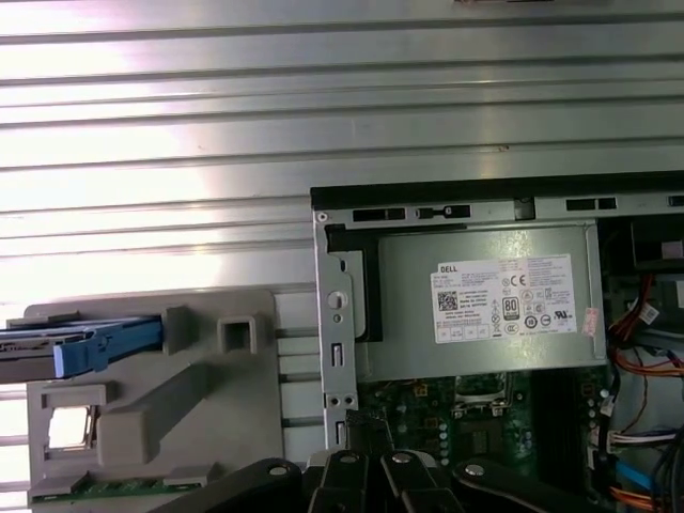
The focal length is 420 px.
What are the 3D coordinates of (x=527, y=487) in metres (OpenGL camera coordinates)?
(0.042, -0.052, -0.096)

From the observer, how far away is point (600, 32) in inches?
15.59

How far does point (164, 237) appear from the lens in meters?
0.376

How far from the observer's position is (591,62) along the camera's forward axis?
39.5 centimetres

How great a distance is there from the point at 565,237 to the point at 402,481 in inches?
6.98

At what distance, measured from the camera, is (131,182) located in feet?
1.237

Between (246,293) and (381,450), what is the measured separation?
265 millimetres

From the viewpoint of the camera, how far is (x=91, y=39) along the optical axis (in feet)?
1.243

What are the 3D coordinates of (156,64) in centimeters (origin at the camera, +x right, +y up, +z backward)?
(-16.8, 17.8, -38.0)

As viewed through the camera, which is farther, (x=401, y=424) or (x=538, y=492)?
(x=401, y=424)

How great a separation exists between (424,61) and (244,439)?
0.377 meters

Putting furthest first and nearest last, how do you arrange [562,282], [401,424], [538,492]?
[401,424], [562,282], [538,492]

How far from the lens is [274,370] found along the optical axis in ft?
1.215

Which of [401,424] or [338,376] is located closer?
[338,376]

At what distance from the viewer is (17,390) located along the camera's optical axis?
0.368 m

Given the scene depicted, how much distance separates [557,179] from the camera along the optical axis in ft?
0.709

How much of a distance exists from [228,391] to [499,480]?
1.008 ft
